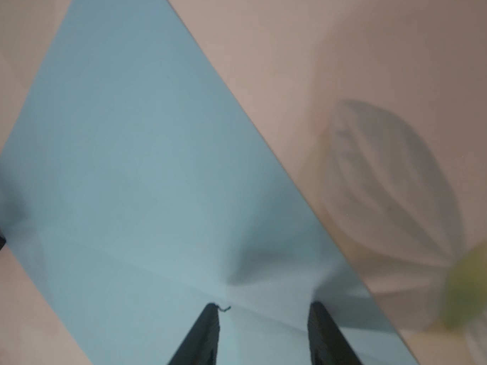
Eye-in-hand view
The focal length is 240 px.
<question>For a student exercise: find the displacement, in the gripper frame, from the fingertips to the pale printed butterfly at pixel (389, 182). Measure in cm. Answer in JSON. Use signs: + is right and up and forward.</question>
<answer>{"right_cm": 4.2, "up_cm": 5.0, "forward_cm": 0.9}</answer>
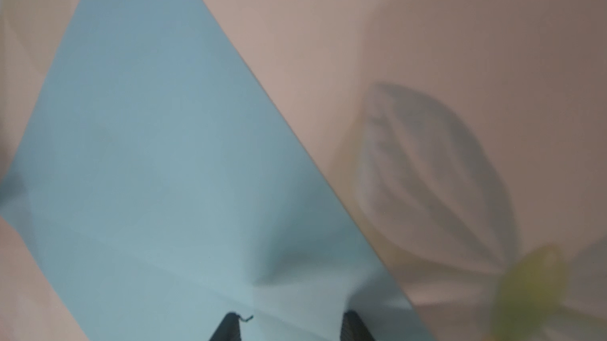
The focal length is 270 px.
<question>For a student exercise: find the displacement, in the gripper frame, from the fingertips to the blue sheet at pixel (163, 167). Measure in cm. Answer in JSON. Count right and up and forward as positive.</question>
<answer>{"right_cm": -5.5, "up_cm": 3.7, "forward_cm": 3.9}</answer>
